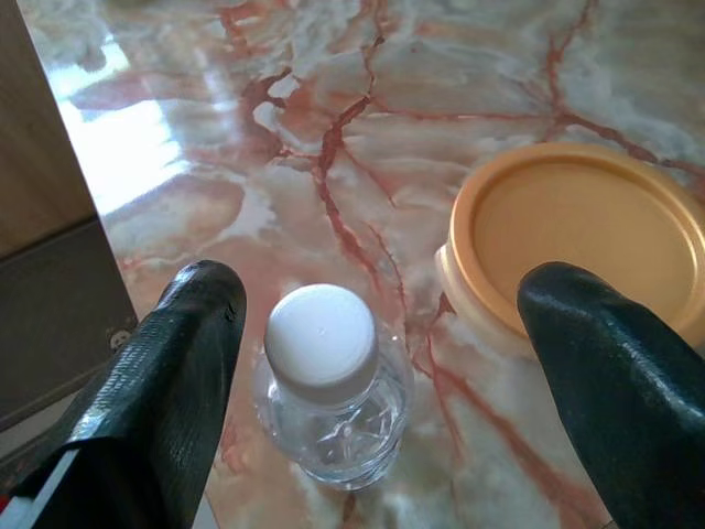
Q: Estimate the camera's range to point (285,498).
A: Around 8.2 in
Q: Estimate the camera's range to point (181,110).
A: Around 14.0 in
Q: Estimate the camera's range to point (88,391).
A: Around 2.4 in
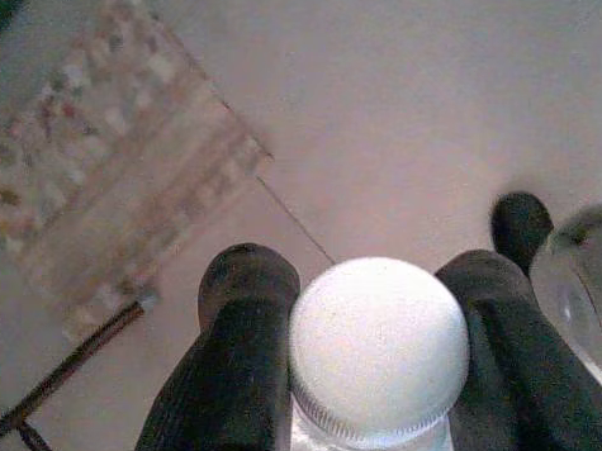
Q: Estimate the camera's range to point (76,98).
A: Around 29.0 in
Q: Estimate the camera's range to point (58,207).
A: Around 30.1 in
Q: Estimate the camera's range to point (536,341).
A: Around 2.6 in
